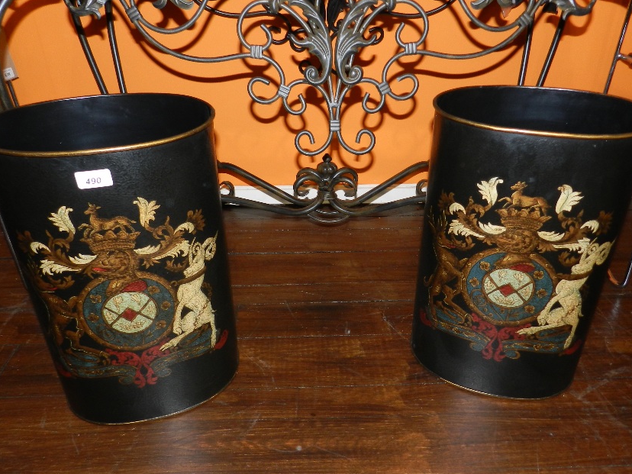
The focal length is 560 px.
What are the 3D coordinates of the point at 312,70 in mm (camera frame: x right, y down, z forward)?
(-7, -330, 1108)

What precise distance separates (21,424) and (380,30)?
111cm

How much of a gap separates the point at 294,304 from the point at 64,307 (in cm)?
51

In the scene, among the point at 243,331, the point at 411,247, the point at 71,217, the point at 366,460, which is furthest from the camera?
the point at 411,247

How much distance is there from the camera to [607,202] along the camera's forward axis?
0.75 meters

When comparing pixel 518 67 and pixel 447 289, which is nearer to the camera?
pixel 447 289

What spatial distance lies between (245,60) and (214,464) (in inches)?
39.1

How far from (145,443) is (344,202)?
792 mm

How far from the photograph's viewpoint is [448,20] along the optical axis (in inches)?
54.4

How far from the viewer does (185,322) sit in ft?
2.74

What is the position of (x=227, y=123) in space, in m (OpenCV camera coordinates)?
(-0.24, -0.31, 1.50)

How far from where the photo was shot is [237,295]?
3.99 ft

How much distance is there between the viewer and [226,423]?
0.90 m

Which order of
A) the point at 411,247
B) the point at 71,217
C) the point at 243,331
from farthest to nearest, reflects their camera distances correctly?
the point at 411,247
the point at 243,331
the point at 71,217

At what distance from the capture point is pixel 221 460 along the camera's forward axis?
834 mm

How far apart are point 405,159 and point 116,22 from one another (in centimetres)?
82

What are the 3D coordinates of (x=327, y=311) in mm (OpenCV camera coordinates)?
(25, 155, 1156)

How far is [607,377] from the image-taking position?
98 centimetres

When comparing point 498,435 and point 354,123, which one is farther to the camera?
point 354,123

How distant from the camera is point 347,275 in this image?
50.1 inches

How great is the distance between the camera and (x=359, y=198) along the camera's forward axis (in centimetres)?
144

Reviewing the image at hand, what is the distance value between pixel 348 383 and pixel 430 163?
1.32ft

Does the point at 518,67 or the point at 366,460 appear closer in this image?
the point at 366,460
